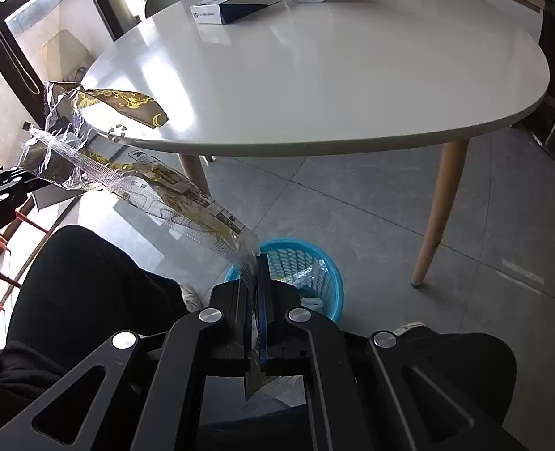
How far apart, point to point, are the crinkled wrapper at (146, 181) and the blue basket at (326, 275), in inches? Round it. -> around 23 inches
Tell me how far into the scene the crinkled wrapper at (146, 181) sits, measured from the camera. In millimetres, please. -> around 106 millimetres
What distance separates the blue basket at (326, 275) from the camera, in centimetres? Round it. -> around 64 centimetres
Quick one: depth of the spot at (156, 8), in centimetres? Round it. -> around 92 centimetres
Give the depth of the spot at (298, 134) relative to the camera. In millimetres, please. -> around 143 millimetres
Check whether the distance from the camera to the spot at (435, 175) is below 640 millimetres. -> no
